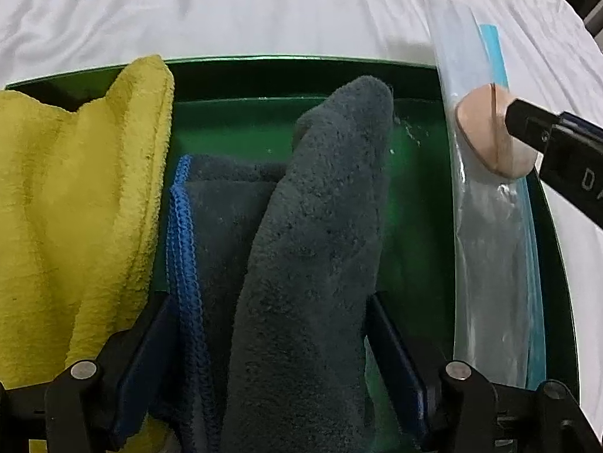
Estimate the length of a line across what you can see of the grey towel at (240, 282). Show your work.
Actual size ≈ 6.4 cm
Edges: (169, 278), (373, 291)
Size in pixels = √((373 - 169)² + (291 - 278)²) = 204 px
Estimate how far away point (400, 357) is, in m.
0.081
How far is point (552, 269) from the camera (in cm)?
15.7
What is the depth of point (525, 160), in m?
0.142
